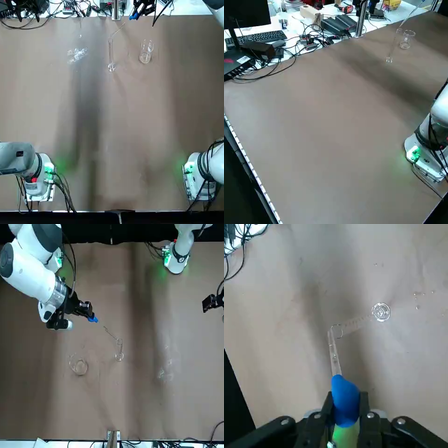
Getting the fingertips onto the bright blue bulb seen at (343,396) requires moving 3 mm left, 13 mm up and 21 mm back.
